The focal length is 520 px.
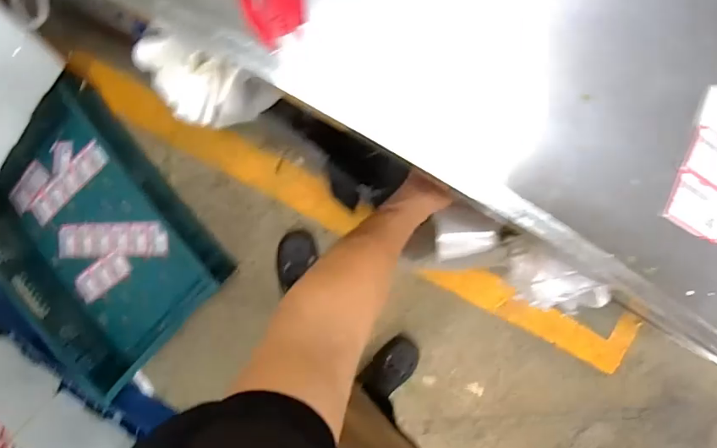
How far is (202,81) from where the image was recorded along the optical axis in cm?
53.2

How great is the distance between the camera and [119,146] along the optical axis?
44.77 inches

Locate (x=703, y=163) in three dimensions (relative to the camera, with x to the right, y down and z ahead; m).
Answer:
(0.327, -0.067, 0.421)

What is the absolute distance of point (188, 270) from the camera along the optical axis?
1.22 m

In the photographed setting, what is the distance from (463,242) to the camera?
1.964 ft

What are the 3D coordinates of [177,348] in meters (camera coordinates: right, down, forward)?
(-0.482, 0.305, 1.273)

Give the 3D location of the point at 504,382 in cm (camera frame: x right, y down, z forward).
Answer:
(37.1, 41.2, 126.8)

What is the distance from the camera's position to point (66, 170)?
3.737ft

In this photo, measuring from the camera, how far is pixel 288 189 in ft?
4.03

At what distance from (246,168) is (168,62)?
0.74 metres

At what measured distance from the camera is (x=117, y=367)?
114.3 cm

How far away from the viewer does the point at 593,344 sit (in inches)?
49.97

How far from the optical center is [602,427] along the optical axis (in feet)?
4.28
